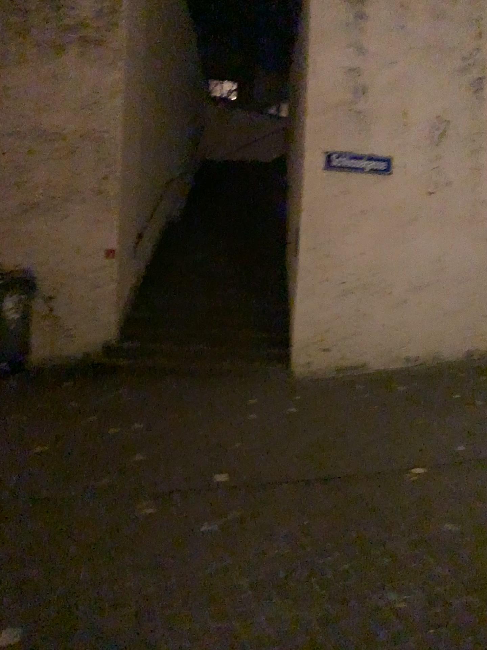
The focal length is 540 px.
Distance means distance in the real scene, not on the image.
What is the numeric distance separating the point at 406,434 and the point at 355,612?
8.47ft

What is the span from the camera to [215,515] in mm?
3197

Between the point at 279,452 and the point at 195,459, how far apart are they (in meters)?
0.67

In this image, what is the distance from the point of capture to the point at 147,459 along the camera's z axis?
13.4 feet

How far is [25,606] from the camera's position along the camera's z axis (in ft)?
7.53

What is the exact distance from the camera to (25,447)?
14.2 feet

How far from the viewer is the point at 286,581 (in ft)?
8.23

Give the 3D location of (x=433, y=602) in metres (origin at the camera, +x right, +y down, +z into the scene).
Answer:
(0.84, 1.25, 2.38)

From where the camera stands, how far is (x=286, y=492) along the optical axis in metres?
3.54

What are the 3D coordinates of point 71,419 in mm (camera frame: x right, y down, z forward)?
(-1586, 934, 4984)

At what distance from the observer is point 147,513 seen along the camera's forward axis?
3219 mm

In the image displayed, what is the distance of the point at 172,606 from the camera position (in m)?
2.32

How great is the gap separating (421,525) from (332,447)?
1.38m

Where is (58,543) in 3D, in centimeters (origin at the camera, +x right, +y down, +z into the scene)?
(-97, 119, 284)

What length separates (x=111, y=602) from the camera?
2348 millimetres
